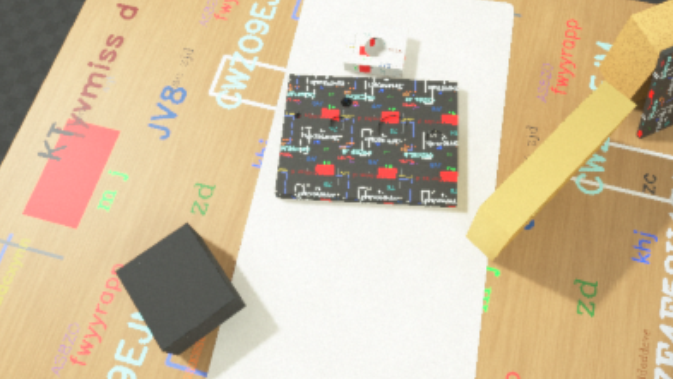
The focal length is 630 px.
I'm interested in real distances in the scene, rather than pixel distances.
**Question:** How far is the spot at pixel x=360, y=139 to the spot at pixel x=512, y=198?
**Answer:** ~17 centimeters

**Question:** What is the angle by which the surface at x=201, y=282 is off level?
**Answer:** ~0°

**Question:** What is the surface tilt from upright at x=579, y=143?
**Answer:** ~90°

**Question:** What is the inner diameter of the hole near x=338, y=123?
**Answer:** ~2 centimeters

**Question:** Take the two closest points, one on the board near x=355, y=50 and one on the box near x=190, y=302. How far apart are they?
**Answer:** ~22 centimeters

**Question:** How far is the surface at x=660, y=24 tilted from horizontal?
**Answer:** ~0°

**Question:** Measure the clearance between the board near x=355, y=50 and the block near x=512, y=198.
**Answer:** ~16 centimeters

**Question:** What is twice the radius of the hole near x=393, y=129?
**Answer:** ~3 centimeters

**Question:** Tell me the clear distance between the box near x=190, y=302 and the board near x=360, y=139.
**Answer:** ~8 centimeters

